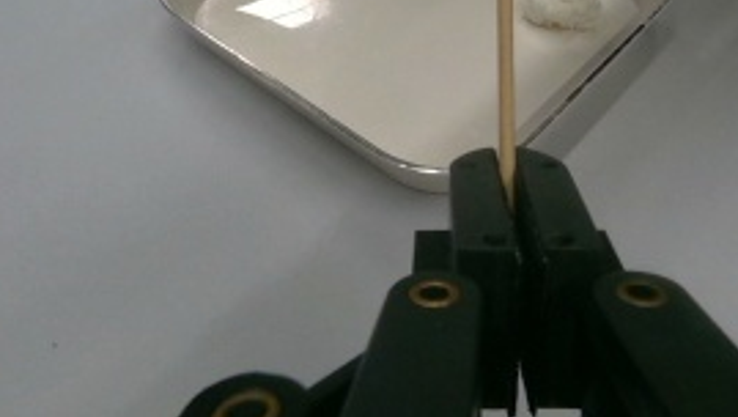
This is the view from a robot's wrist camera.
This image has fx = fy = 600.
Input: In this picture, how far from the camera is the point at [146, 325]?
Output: About 6.2 in from the camera.
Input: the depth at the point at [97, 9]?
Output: 9.3 in from the camera.
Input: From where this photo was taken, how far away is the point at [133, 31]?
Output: Close to 8.9 in.
